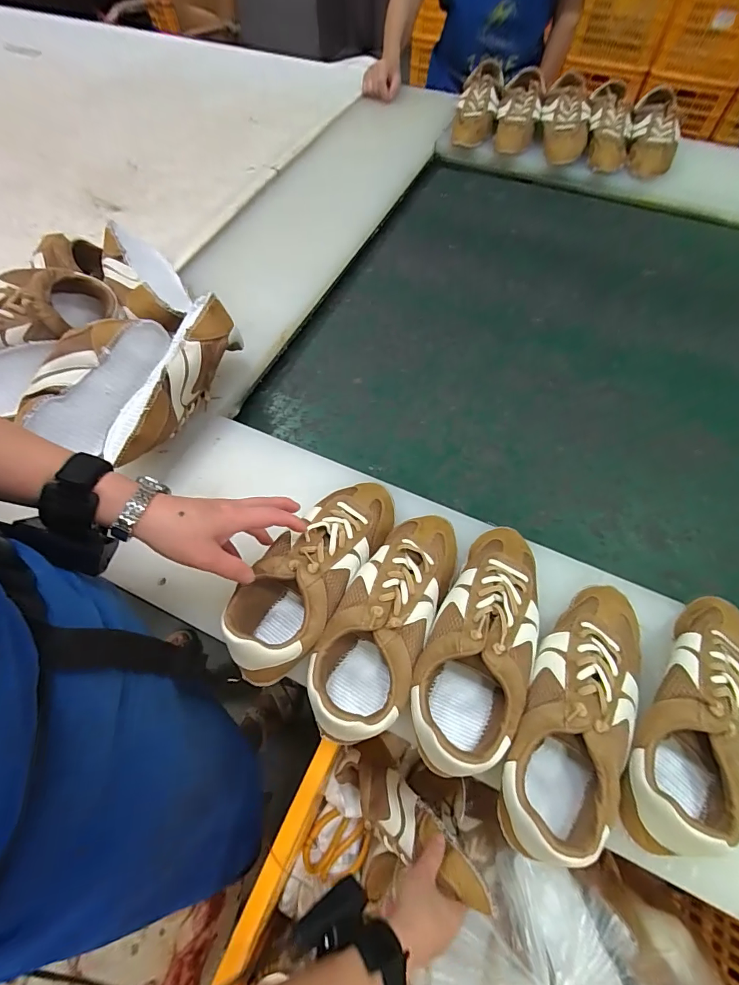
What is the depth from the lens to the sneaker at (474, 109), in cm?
94.3
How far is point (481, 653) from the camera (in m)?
0.36
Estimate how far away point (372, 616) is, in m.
0.37
